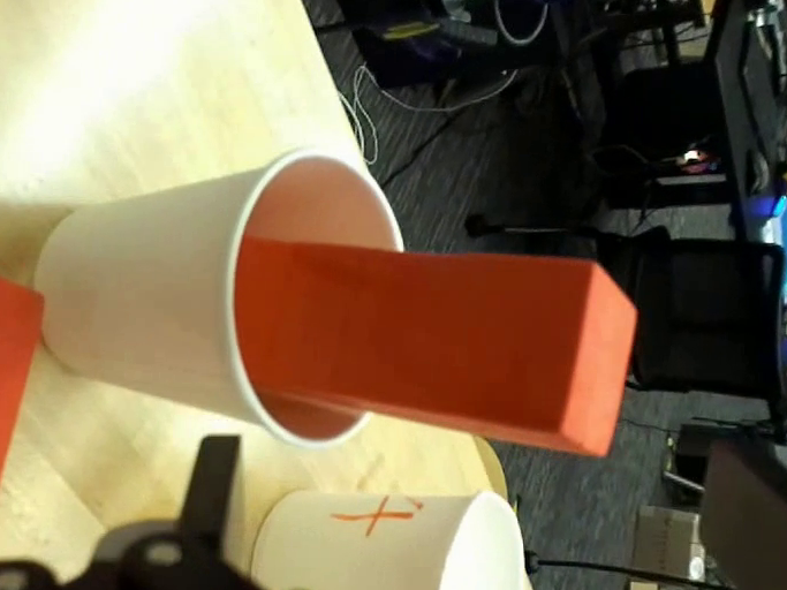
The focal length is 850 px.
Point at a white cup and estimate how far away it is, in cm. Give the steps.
Pixel: (138, 262)
Opposite edges: (182, 402), (259, 168)
Span in the image = sqrt((259 - 182)^2 + (402 - 168)^2) = 246 px
True span ≈ 6.4 cm
Distance from the camera = focal length * true span / span in the image = 850 * 6.4 / 246 = 22.1 cm
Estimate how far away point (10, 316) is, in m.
0.21
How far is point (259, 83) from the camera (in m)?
0.33
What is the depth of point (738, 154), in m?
2.26
